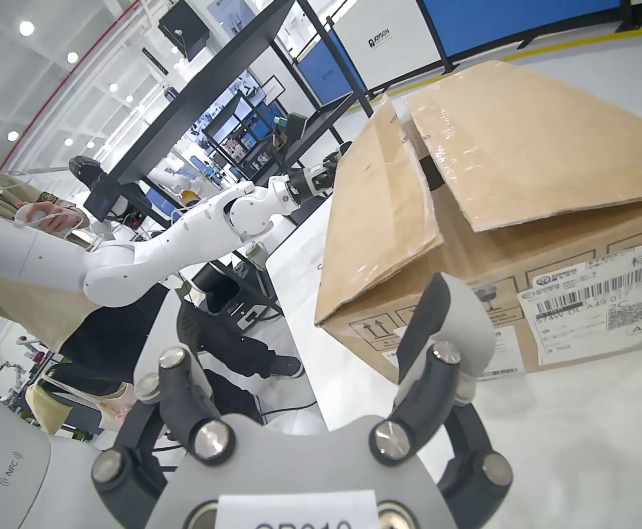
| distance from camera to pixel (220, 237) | 497 millimeters |
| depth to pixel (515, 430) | 199 millimeters |
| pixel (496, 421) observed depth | 211 millimeters |
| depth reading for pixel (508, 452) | 193 millimeters |
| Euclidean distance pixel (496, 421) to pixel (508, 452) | 24 millimeters |
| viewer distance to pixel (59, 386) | 798 millimeters |
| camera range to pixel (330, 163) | 424 millimeters |
